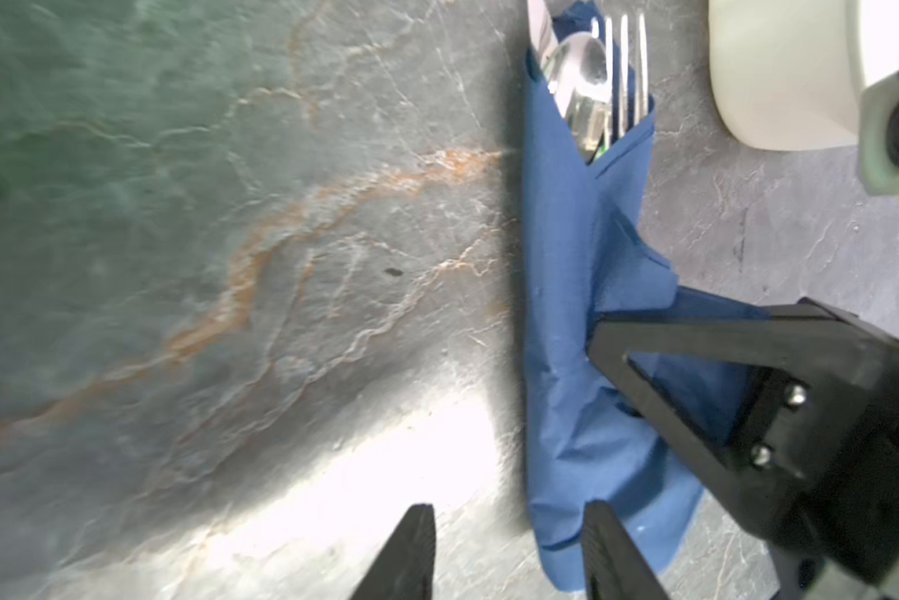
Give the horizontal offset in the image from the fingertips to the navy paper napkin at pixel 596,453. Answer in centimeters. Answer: right by 3.6
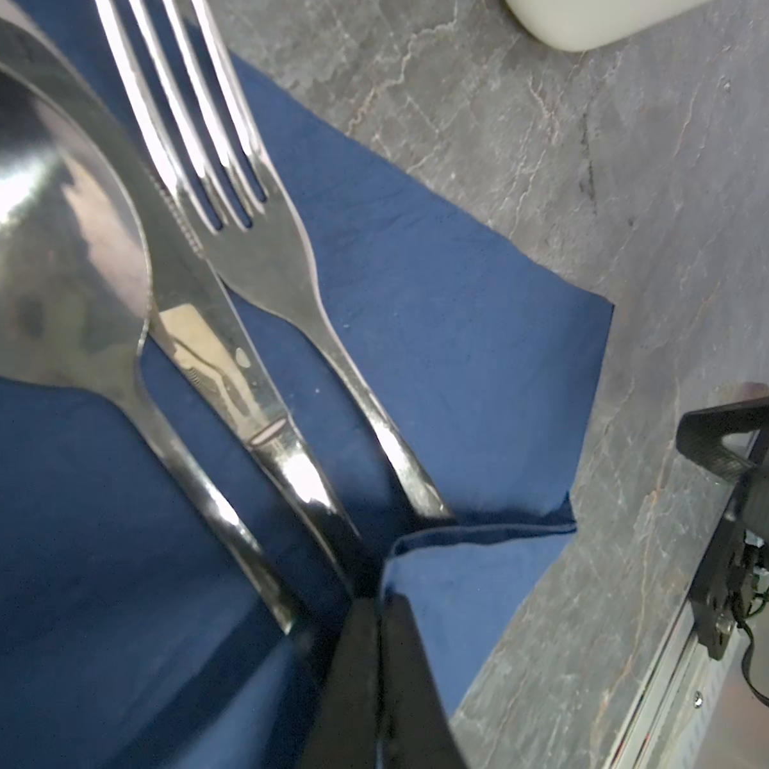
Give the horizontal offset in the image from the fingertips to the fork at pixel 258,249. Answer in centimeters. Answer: left by 2.3
